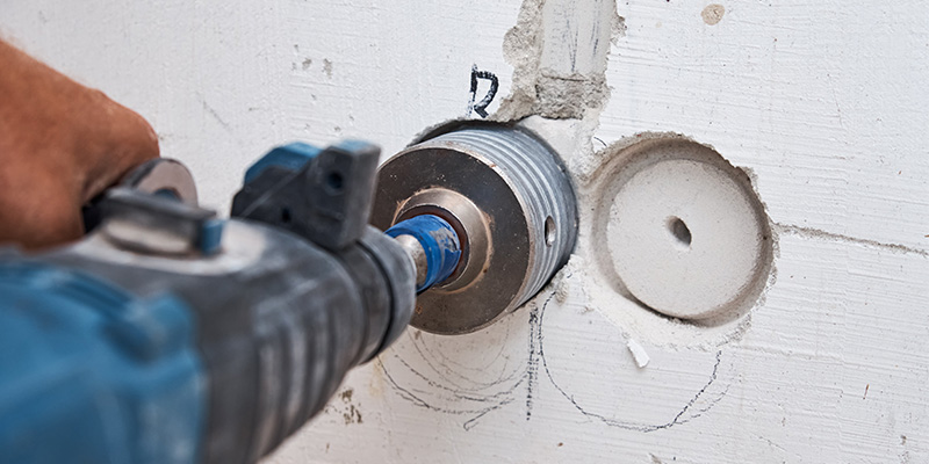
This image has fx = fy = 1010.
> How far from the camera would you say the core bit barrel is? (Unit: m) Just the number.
0.349
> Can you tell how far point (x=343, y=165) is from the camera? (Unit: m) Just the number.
0.245
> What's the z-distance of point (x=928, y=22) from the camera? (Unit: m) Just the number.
0.336
